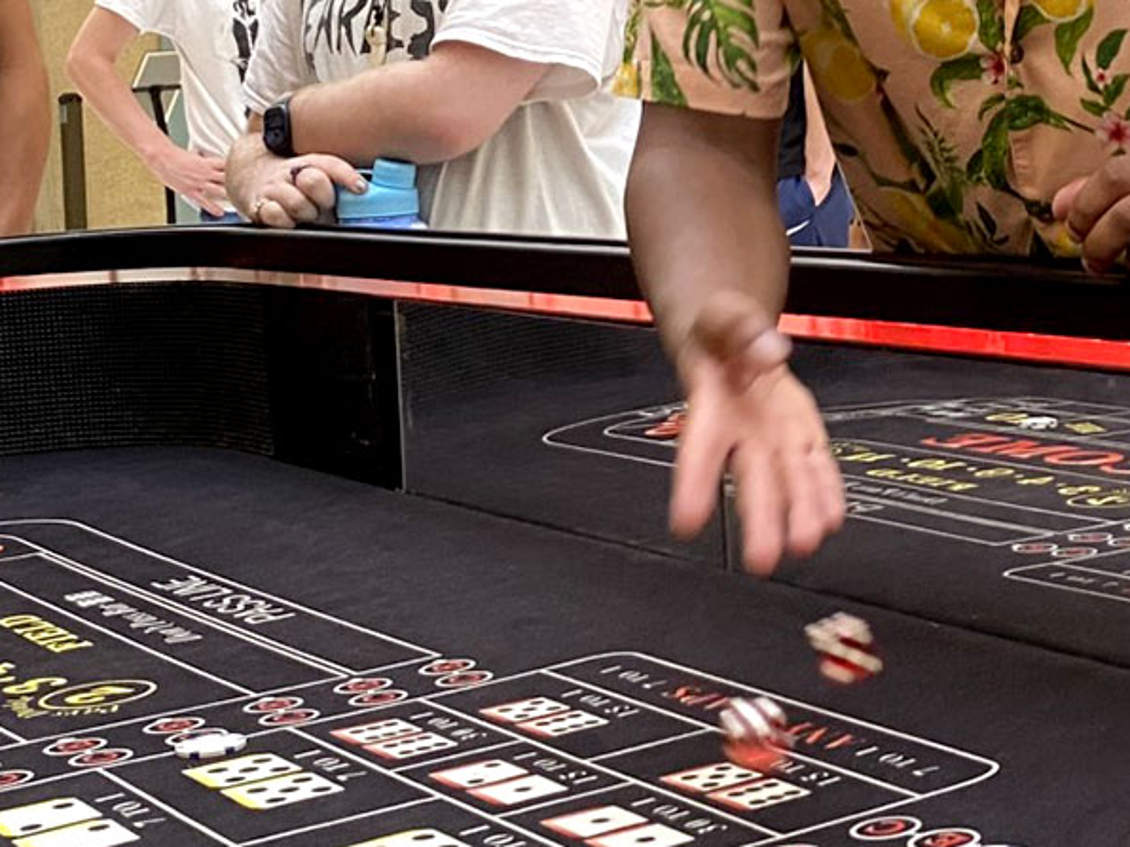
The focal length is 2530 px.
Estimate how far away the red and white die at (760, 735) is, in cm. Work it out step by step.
Edges: (756, 696), (756, 772)
True size ~ 4.0 cm
Size in the image = 772 - 696 = 76 px
Depth = focal length * true size / size in the image = 2530 * 4.0 / 76 = 133.2 cm
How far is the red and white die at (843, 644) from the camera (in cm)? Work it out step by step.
Edges: (831, 615), (857, 681)
True size ~ 4.2 cm
Size in the image = sqrt((857 - 831)**2 + (681 - 615)**2) = 71 px
Depth = focal length * true size / size in the image = 2530 * 4.2 / 71 = 149.7 cm
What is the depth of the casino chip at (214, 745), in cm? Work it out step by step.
Edges: (175, 755), (247, 737)
True size ~ 4.0 cm
Size in the image = sqrt((247 - 175)**2 + (755 - 737)**2) = 74 px
Depth = focal length * true size / size in the image = 2530 * 4.0 / 74 = 136.8 cm
